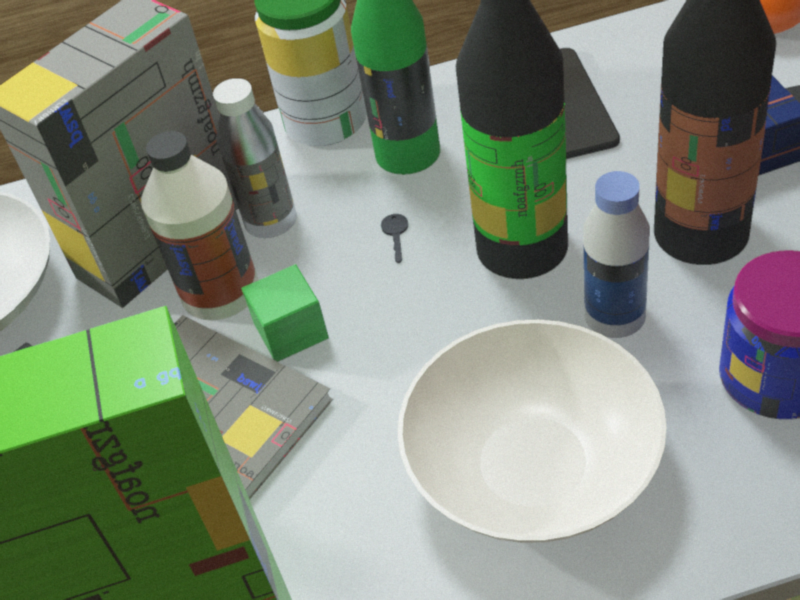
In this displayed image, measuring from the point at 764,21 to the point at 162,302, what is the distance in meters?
0.516

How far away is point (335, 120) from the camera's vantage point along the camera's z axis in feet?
3.413

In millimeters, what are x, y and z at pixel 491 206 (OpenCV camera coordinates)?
(69, -71, 875)

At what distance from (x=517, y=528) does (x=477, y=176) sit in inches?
10.36

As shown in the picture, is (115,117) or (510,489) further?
(115,117)

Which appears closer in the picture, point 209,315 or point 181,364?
point 181,364

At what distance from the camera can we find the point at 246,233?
1.003m

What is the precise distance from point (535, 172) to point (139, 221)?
0.324 meters

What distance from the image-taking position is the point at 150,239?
95.3 centimetres

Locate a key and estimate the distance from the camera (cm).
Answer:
(394, 230), 97.8 cm

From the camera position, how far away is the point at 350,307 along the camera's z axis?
931mm

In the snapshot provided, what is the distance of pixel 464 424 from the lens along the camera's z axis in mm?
829

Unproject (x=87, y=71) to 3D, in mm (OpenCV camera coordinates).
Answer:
(-230, -168, 848)

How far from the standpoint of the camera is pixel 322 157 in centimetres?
105.6

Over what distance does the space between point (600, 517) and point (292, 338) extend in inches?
11.03

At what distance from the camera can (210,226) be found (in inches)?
34.24

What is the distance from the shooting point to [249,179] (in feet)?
3.098

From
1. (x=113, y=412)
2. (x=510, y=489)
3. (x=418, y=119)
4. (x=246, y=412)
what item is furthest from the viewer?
(x=418, y=119)
